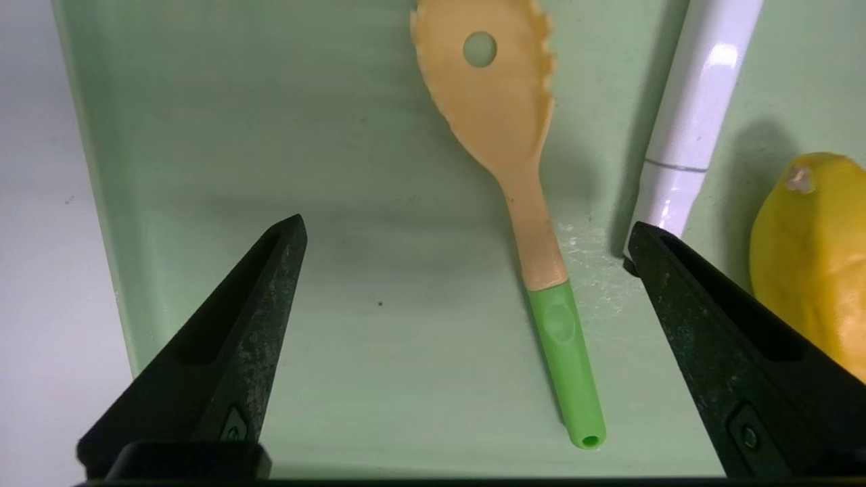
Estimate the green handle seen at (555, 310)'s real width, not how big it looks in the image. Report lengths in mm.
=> 14 mm.
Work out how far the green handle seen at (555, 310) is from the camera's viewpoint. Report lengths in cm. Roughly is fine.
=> 14 cm.
